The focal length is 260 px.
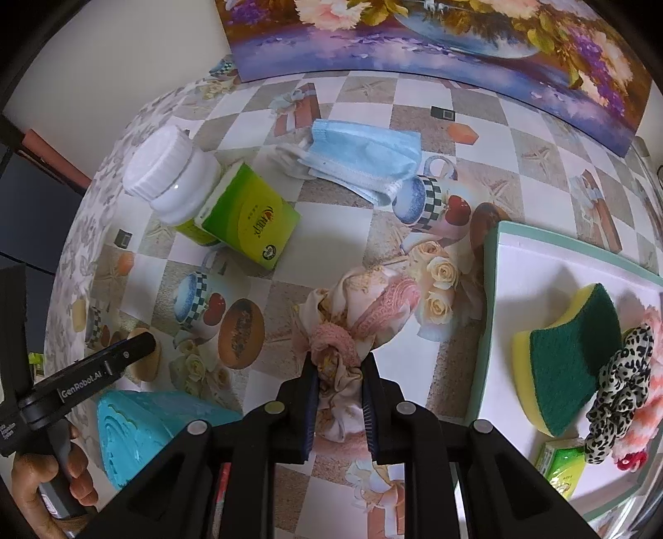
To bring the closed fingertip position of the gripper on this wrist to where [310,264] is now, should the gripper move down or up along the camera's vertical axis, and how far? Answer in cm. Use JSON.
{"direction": "up", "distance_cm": 5.6}

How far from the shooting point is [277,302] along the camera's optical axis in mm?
181

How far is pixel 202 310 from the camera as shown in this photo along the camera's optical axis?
191 millimetres

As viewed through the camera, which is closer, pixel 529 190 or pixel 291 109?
pixel 529 190

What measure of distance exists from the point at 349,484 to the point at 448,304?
0.144 m

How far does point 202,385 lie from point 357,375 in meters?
0.145

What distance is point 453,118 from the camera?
0.189 meters

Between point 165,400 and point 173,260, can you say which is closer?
point 165,400

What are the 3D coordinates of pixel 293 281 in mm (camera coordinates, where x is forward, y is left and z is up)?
(182, 31, 8)

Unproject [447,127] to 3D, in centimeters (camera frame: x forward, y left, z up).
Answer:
(18.8, -10.6, 15.7)

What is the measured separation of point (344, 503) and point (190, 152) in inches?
10.10

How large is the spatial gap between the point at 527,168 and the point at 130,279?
1.374 feet

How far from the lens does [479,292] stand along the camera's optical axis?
155mm

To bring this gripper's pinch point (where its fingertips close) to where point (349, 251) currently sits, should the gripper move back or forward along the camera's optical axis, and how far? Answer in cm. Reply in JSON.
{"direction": "forward", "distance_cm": 5.0}

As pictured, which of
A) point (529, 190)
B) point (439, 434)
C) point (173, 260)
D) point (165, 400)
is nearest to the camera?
point (439, 434)

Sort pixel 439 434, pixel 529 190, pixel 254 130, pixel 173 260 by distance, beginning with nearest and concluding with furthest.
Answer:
1. pixel 439 434
2. pixel 529 190
3. pixel 173 260
4. pixel 254 130

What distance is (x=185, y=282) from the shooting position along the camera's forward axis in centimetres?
20.1

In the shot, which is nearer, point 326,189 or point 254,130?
point 326,189

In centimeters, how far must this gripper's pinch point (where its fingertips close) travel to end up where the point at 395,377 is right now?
4.9

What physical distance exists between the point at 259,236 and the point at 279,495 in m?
0.193

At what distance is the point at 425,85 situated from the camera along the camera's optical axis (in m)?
0.207

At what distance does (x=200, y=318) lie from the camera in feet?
0.624

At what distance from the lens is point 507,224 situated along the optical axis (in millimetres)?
130

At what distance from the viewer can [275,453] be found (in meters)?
0.063

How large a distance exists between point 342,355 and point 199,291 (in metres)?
0.153

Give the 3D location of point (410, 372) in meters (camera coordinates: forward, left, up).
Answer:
(0.153, -0.048, -0.052)

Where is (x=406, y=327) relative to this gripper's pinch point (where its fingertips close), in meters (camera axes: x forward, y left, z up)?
(0.031, -0.044, 0.013)
